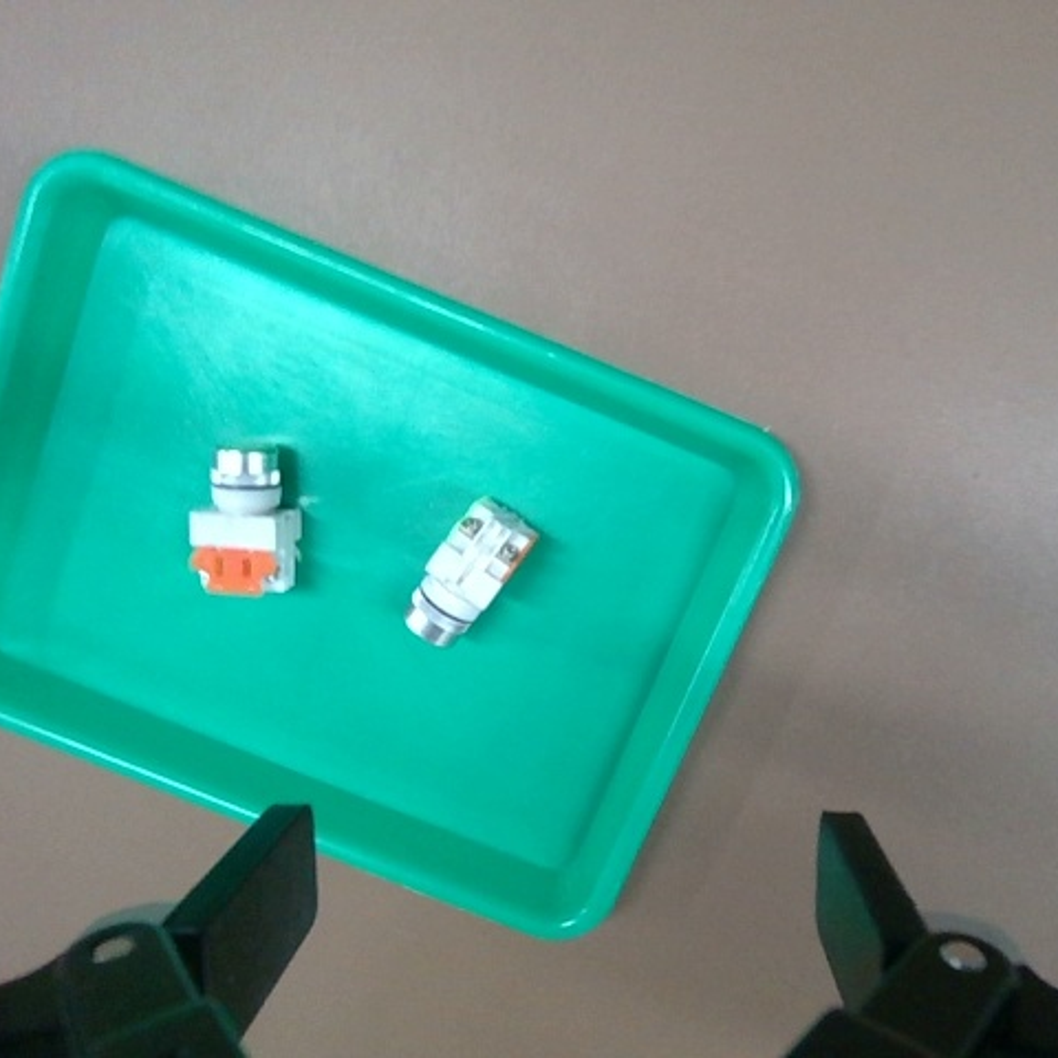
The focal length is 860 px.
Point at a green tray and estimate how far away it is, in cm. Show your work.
Location: (494, 770)
Edges: (219, 807), (434, 295)
Span in the image = sqrt((434 - 219)^2 + (807 - 295)^2) = 555 px
True span ≈ 24.9 cm
Distance from the camera = focal length * true span / span in the image = 860 * 24.9 / 555 = 38.6 cm
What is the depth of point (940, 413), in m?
0.372
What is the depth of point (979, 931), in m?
0.420
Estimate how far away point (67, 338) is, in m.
0.369
